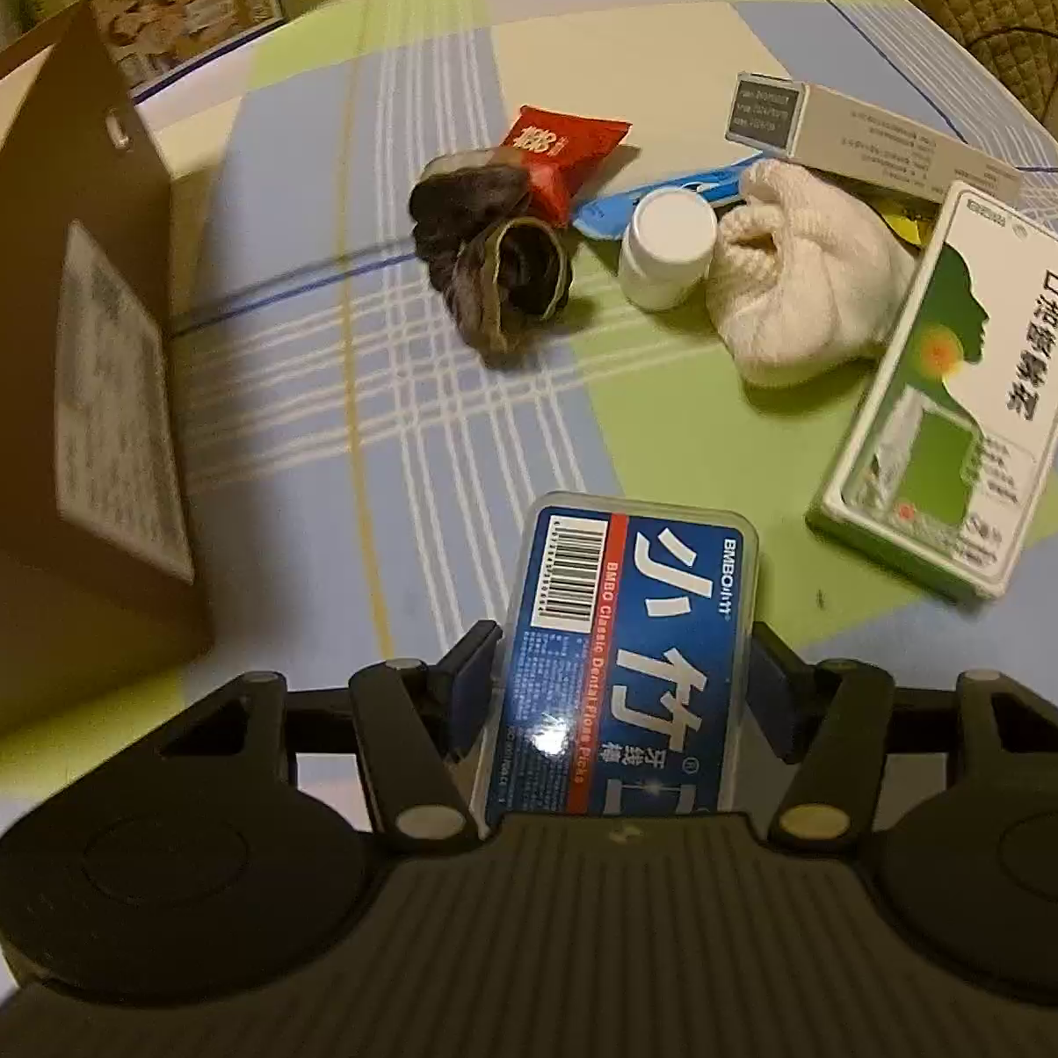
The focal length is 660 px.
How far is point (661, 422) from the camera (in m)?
0.20
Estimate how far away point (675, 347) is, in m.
0.21
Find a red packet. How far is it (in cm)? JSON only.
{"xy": [566, 152], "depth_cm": 22.2}
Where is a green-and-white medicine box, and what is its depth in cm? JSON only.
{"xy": [966, 394], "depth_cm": 15.8}
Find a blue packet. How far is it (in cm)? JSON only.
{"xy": [606, 217], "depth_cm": 22.7}
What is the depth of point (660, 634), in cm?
13.5
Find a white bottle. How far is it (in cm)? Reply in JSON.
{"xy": [669, 249], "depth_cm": 17.5}
